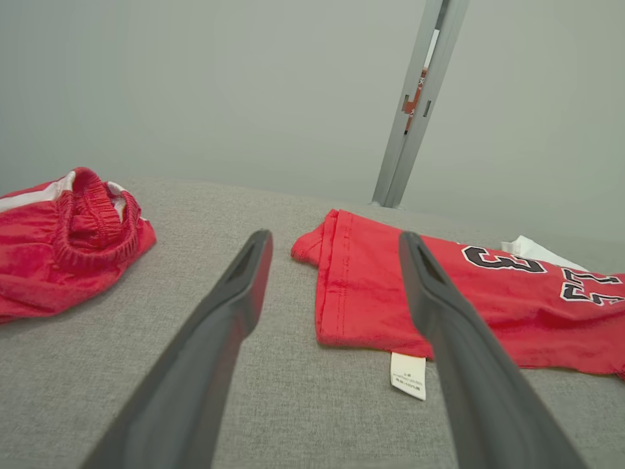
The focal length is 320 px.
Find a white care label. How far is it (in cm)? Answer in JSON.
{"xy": [407, 367], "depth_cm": 23.4}
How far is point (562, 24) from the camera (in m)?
0.617
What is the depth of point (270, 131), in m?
0.708
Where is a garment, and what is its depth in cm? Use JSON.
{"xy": [14, 259], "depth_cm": 21.8}
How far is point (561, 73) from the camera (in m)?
0.663
